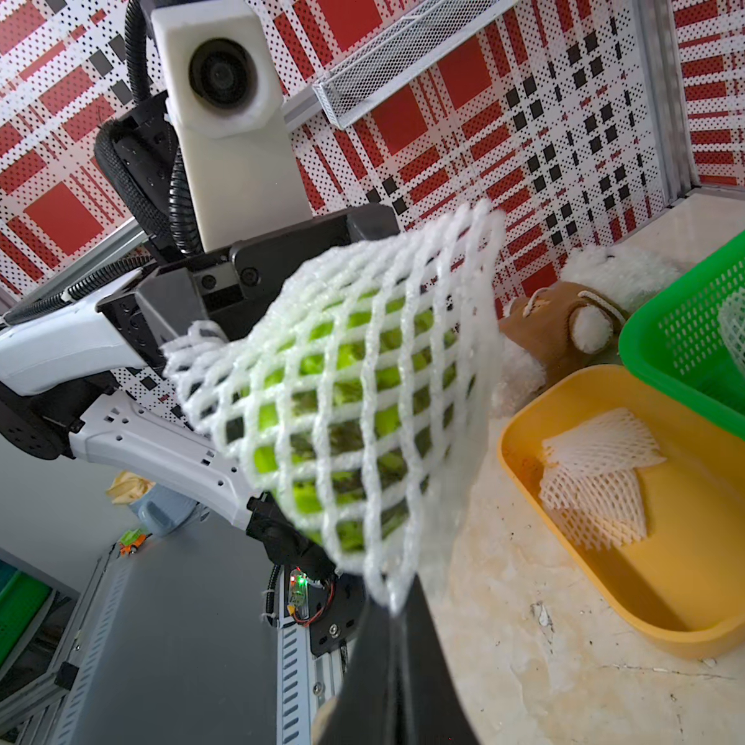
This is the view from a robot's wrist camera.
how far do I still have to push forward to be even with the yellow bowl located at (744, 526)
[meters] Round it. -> 0.19 meters
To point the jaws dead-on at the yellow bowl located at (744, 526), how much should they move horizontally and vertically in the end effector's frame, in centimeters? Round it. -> Right by 29 centimeters, down by 17 centimeters
